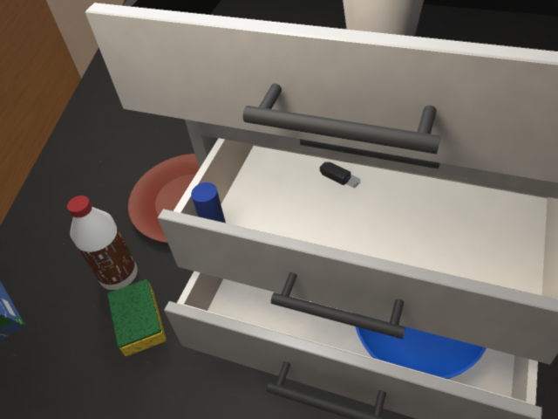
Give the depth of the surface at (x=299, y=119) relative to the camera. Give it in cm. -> 32.8 centimeters
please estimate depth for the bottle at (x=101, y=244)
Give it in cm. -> 76.2 centimeters
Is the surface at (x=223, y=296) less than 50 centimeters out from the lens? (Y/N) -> N
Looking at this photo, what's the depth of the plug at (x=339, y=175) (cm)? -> 62.9 centimeters
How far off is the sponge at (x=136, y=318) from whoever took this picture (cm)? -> 76.7 centimeters
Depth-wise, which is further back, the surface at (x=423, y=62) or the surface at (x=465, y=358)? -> the surface at (x=465, y=358)
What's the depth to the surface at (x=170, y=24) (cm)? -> 34.9 centimeters
